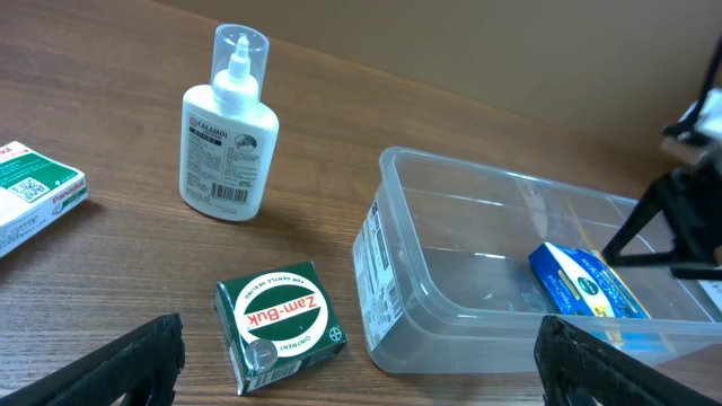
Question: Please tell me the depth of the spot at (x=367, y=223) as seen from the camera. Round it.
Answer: Around 0.26 m.

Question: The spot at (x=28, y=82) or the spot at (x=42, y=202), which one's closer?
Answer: The spot at (x=42, y=202) is closest.

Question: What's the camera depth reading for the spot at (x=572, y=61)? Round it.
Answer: The depth is 0.62 m.

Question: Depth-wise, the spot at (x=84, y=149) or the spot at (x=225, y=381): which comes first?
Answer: The spot at (x=225, y=381) sits closer.

